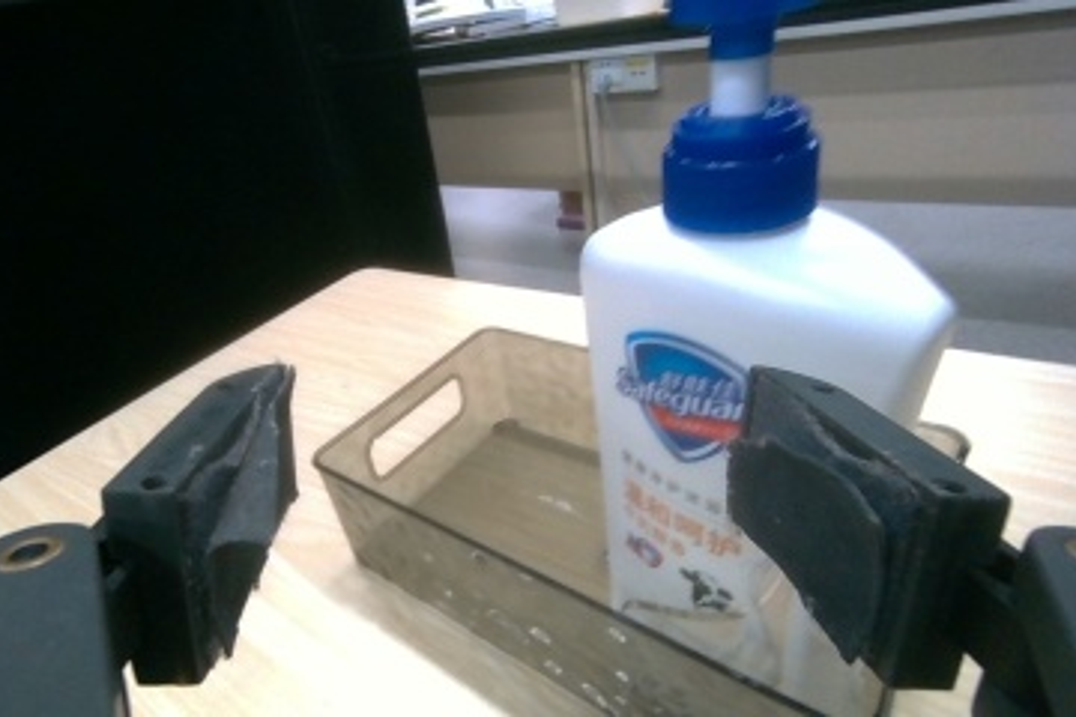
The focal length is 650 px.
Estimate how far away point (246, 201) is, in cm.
146.4
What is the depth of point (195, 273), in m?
1.415
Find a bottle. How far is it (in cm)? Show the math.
Position in the image: (742, 279)
Opposite edges: (587, 312), (930, 378)
Size in pixels = √((930 - 587)² + (378 - 312)²) = 349 px
Actual size ≈ 8.9 cm
Distance = focal length · actual size / size in pixels = 650 · 8.9 / 349 = 16.6 cm
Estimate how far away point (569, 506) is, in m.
0.383
